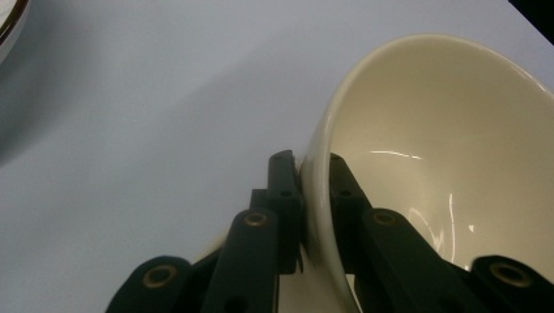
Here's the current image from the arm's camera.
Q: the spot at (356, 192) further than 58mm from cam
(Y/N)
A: Y
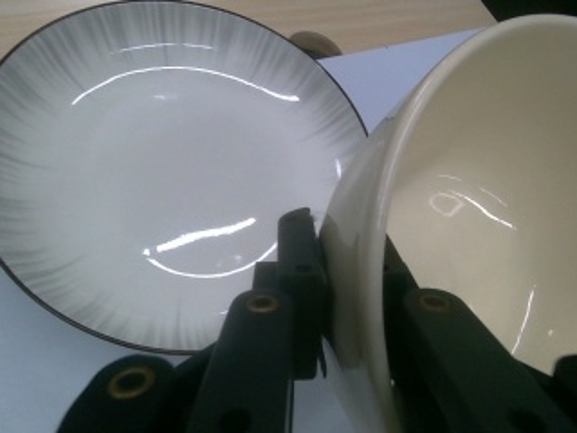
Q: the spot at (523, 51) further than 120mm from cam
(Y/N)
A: N
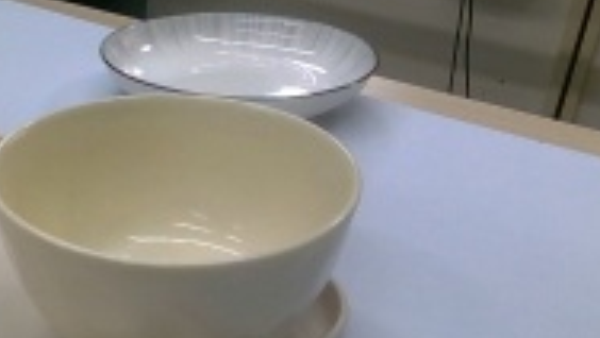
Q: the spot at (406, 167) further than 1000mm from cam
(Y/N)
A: N
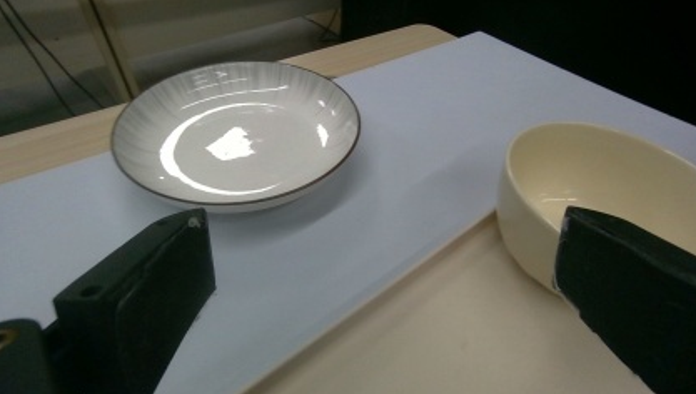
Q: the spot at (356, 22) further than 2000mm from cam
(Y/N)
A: N
